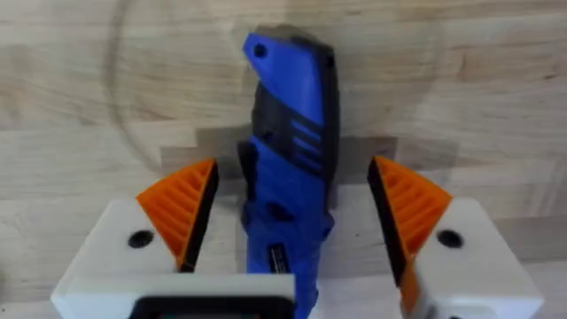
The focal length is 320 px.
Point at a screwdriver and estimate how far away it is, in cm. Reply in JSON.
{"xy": [292, 115], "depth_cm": 15.6}
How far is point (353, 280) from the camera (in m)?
0.252
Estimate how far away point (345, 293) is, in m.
0.258
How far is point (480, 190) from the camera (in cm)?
22.3
